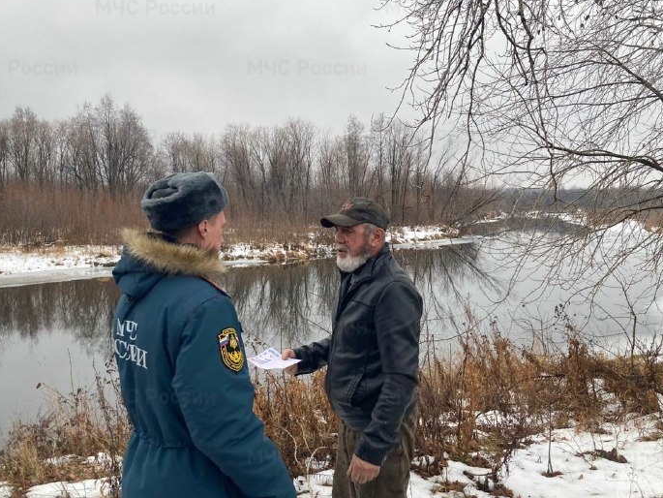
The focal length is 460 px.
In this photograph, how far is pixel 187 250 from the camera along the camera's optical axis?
1.50 m

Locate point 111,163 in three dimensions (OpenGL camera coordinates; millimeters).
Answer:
(-21422, 8324, -45078)

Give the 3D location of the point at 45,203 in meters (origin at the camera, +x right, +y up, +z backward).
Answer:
(-15.85, 2.48, -25.61)

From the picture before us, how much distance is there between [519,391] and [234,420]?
485 centimetres

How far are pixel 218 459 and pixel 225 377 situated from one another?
24 centimetres

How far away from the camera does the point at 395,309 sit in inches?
81.7

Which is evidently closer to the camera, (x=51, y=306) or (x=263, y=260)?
(x=51, y=306)

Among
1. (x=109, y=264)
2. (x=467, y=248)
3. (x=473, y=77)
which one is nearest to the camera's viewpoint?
(x=473, y=77)

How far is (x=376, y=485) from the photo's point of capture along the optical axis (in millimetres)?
2122

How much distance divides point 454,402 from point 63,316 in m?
12.5

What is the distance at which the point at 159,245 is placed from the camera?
1486 millimetres

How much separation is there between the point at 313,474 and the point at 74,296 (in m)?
14.9

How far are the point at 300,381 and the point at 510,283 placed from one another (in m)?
2.87

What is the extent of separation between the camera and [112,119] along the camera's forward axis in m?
45.1

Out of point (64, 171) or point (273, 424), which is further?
point (64, 171)

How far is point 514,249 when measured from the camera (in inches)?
222

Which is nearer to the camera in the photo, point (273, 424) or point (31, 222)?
point (273, 424)

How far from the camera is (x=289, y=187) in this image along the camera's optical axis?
44421mm

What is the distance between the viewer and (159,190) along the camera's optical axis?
62.3 inches

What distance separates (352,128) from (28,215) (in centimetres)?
2353

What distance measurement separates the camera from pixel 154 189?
1606mm

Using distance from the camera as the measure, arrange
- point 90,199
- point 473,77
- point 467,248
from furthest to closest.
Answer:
point 90,199
point 467,248
point 473,77

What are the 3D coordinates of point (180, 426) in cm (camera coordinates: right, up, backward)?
(-48, -57, -145)
